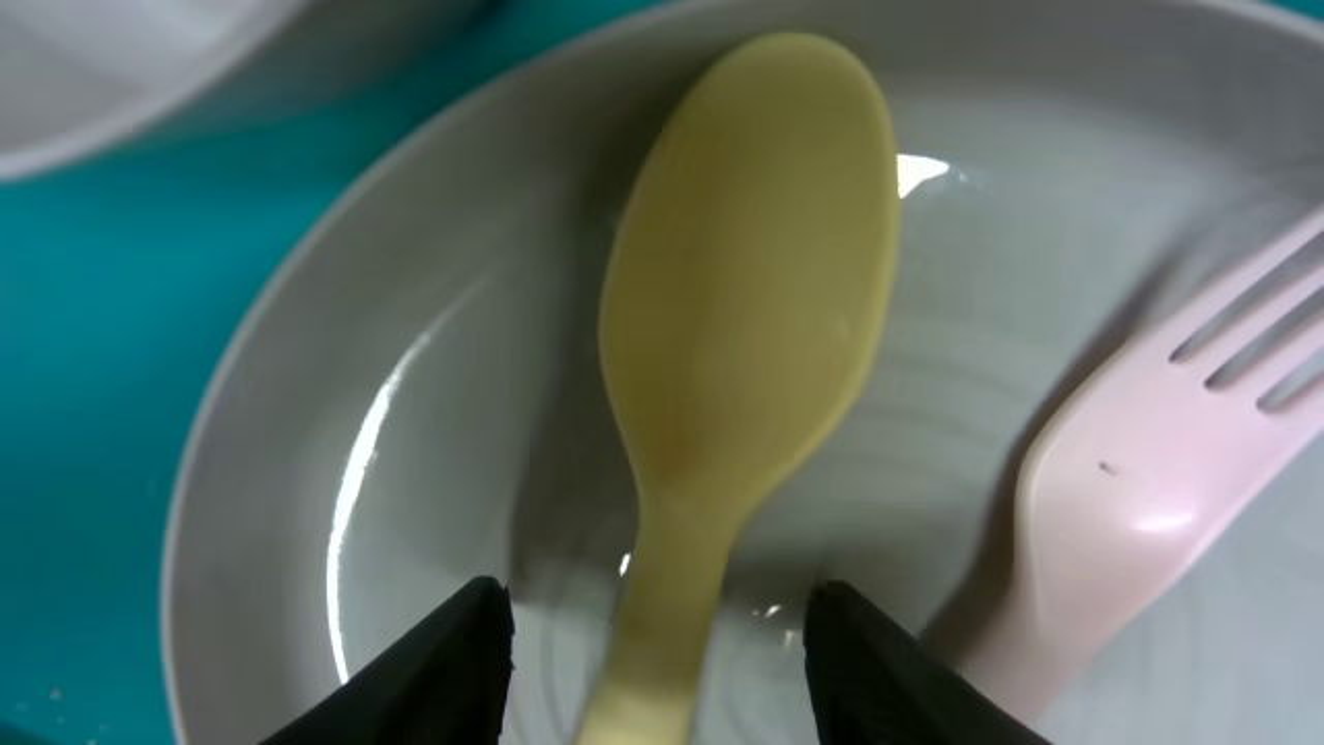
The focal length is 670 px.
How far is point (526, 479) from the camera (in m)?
0.10
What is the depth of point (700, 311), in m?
0.08
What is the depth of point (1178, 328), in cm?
8.4
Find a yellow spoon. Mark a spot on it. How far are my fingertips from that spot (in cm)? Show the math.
Where the fingertips would meet: at (654, 615), depth: about 9.5 cm
Yellow spoon: at (751, 267), depth: about 7.9 cm
Forward = object depth - fingertip depth = 7.9 - 9.5 = -1.6 cm
Right of the fingertips: about 1.1 cm
Down from the fingertips: about -4.7 cm
Straight-line distance = sqrt(forward^2 + right^2 + down^2) = sqrt((-1.6)^2 + 1.1^2 + (-4.7)^2) = 5.1 cm
